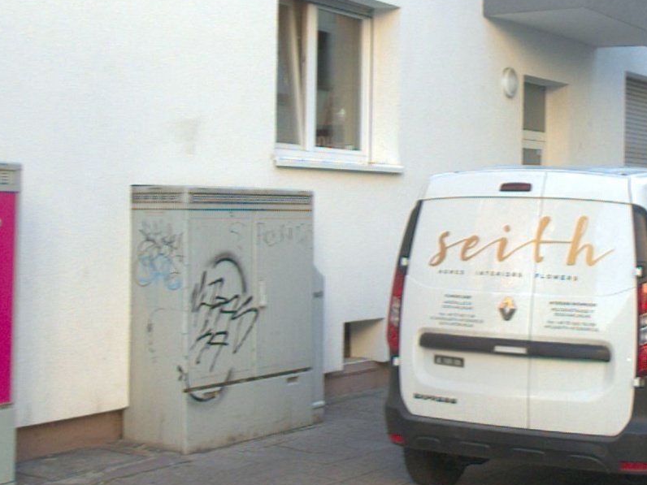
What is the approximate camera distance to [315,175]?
394 inches

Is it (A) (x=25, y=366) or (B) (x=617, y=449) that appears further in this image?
(A) (x=25, y=366)

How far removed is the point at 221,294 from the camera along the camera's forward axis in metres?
8.35

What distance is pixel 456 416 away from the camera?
6924 millimetres

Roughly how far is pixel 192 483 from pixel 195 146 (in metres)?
2.34

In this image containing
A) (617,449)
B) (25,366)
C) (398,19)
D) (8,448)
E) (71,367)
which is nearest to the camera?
(617,449)

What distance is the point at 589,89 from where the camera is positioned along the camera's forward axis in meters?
14.5

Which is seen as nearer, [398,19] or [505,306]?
[505,306]

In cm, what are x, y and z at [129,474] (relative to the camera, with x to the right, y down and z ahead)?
(-109, 125, 756)

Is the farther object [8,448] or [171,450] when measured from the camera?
[171,450]

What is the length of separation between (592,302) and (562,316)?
175 millimetres

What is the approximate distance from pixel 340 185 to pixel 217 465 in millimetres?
3093

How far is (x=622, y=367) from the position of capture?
21.2ft

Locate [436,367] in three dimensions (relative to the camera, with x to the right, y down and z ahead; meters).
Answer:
(0.60, 0.63, 6.99)

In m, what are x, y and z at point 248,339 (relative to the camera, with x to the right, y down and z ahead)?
(-0.48, 0.60, 8.66)

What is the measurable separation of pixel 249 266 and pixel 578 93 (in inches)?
268

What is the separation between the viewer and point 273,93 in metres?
9.49

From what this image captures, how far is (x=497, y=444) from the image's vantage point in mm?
6684

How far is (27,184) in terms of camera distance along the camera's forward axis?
7634 millimetres

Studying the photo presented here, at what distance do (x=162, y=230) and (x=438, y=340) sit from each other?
84.4 inches

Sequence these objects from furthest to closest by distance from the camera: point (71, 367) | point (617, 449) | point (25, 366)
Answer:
point (71, 367)
point (25, 366)
point (617, 449)

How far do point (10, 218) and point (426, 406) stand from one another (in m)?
2.36

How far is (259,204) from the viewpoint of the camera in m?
8.67
